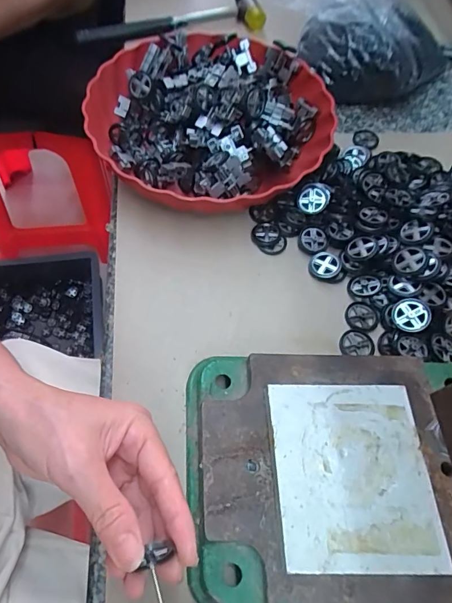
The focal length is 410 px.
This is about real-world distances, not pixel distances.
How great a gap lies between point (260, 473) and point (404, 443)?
3.65 inches

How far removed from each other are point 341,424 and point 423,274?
0.534ft

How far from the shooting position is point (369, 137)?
48.7cm

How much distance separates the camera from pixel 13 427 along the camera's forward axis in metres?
0.213

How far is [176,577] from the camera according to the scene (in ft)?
0.704

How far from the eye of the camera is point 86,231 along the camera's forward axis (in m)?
1.038

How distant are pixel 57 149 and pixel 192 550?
33.24 inches

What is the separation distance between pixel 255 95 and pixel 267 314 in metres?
0.201

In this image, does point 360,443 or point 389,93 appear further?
point 389,93

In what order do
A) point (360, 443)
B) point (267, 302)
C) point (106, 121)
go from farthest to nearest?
point (106, 121) → point (267, 302) → point (360, 443)

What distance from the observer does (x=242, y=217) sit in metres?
0.409

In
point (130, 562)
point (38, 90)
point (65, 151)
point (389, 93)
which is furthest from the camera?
point (65, 151)

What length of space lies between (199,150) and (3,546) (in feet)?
1.401

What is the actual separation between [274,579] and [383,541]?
6.6cm

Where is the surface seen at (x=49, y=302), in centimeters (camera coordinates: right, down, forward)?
(-49.1, 0.1, 107.9)

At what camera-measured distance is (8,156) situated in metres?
1.131

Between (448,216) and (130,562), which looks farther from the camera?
(448,216)

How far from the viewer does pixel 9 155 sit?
3.726 ft

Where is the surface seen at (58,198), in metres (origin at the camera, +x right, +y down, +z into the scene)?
(-0.574, -0.354, 1.333)

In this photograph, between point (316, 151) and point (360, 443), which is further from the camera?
point (316, 151)

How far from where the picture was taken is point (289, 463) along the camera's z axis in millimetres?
260

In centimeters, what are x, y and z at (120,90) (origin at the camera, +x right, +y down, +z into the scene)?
(-11.4, -22.3, 42.3)

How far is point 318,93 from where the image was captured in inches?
17.41
